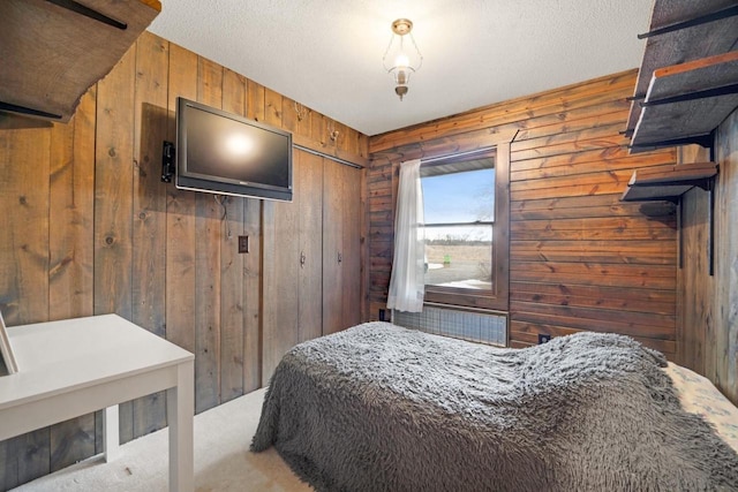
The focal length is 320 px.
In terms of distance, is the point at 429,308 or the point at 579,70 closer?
the point at 579,70

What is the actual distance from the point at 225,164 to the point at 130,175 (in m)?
0.53

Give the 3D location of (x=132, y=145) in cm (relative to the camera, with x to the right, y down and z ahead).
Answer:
(-142, -60, 191)

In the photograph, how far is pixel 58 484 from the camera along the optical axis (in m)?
1.53

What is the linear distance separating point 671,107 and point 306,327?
282 centimetres

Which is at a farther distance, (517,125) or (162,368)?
(517,125)

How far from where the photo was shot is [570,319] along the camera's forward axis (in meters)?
2.52

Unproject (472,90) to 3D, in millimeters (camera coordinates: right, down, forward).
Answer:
(852, -1285, 2631)

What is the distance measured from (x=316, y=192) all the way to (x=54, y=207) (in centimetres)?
188

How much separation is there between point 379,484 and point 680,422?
105cm

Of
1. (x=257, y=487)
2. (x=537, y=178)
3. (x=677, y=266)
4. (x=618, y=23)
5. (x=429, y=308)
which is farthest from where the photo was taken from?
(x=429, y=308)

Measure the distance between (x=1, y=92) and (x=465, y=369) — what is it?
2.31 meters

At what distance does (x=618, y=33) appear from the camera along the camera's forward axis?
1915 mm

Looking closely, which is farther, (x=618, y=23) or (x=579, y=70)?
(x=579, y=70)

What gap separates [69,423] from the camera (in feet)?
5.43

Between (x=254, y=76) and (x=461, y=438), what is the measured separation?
2680 millimetres

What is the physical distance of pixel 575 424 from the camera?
1.00 metres

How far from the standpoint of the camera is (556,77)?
2420 mm

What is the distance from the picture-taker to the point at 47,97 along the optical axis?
4.33 feet

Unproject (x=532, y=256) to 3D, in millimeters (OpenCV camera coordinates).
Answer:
(1376, 88, 2689)

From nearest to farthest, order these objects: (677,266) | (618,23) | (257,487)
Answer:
(257,487), (618,23), (677,266)

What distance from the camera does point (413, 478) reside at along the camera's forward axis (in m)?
1.20

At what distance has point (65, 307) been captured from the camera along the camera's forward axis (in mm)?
1675
